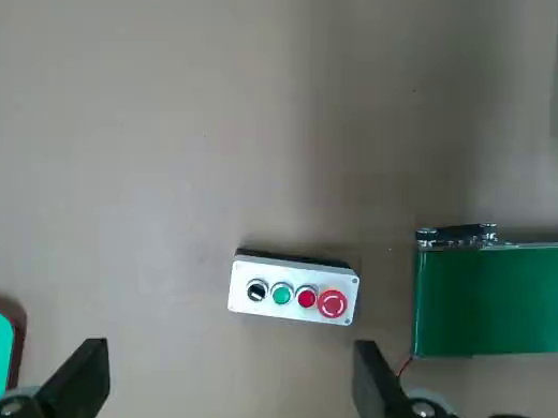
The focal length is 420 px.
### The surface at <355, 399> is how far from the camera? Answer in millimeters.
Around 141 millimeters.

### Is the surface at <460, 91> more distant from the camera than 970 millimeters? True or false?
False.

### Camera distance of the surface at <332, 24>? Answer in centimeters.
Around 57.4 centimeters.

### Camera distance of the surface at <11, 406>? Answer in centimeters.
Around 9.3 centimeters.

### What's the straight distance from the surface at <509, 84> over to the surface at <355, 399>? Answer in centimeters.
Around 59.9 centimeters.

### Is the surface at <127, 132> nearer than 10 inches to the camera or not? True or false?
False.

